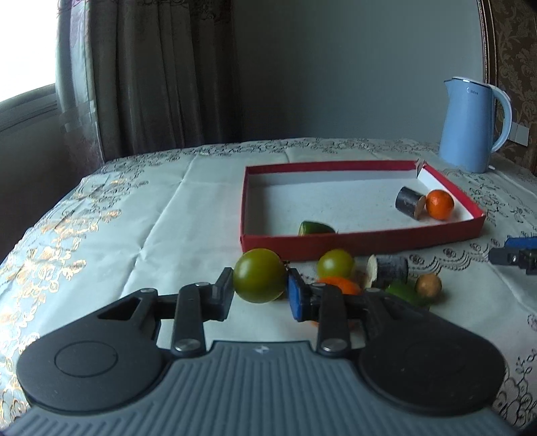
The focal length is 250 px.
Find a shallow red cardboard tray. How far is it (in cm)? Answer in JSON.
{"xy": [353, 196], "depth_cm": 35.1}
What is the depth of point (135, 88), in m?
0.610
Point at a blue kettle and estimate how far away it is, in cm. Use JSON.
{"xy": [467, 146], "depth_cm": 44.1}
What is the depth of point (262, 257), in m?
0.140
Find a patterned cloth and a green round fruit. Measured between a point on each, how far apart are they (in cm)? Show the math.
Patterned cloth: pixel (155, 220), depth ≈ 32.4 cm
Green round fruit: pixel (260, 274), depth ≈ 13.5 cm
Offset across the image ≈ 14.8 cm
Depth offset = 32.4 − 13.5 = 18.9 cm
Straight-line distance = √(offset across the image² + depth offset²) = √(14.8² + 18.9²) = 24.0 cm
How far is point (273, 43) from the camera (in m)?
1.055
